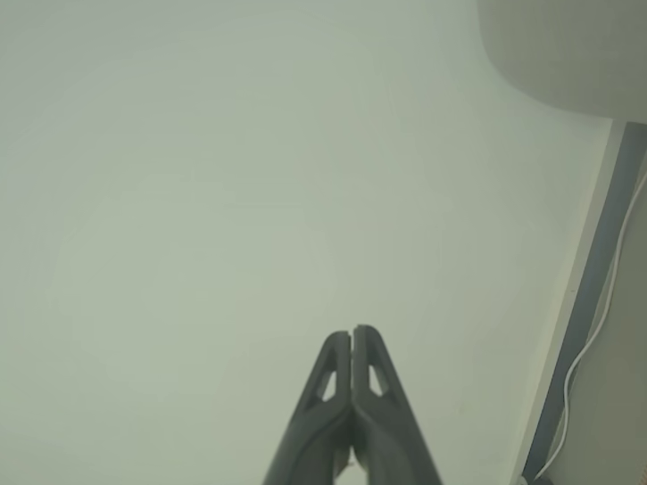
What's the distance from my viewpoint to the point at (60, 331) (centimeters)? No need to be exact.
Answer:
71 centimeters
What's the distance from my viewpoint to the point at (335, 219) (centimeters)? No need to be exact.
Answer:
68 centimeters
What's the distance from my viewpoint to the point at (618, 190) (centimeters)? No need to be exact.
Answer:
68 centimeters
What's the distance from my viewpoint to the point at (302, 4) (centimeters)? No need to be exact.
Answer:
58 centimeters
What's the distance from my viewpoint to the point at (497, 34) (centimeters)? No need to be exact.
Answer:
39 centimeters
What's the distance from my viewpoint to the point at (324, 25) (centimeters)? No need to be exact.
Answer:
59 centimeters
